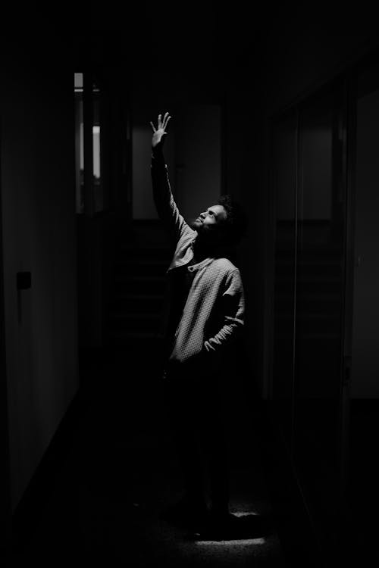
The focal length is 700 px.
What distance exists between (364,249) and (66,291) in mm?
2087

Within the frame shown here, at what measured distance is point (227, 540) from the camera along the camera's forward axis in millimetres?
3156

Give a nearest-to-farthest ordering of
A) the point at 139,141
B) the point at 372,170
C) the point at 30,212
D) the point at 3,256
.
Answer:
1. the point at 3,256
2. the point at 30,212
3. the point at 372,170
4. the point at 139,141

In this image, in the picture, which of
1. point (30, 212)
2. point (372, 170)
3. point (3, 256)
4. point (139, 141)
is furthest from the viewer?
point (139, 141)

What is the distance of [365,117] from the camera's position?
4633 millimetres

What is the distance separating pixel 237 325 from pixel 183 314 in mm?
256

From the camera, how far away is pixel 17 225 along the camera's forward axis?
130 inches

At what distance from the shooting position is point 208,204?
14391 millimetres

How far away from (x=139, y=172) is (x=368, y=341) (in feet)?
32.9

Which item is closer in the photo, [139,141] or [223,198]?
[223,198]

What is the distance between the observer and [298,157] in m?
3.92

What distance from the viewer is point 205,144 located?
14172 mm

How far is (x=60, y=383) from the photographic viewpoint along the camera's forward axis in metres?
4.61

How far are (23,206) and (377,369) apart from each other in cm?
276

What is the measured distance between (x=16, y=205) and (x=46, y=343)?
3.60 ft

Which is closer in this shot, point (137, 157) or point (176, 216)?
point (176, 216)

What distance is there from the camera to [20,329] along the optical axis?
3.40 m

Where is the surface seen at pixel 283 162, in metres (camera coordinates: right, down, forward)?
(0.61, -0.79, 4.55)

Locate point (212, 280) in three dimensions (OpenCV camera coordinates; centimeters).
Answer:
(10, -2, 318)

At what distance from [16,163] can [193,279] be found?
99 cm

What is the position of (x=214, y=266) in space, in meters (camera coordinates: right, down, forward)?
(0.11, -0.08, 3.20)

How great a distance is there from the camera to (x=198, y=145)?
46.4 feet

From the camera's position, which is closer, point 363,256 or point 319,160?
point 319,160
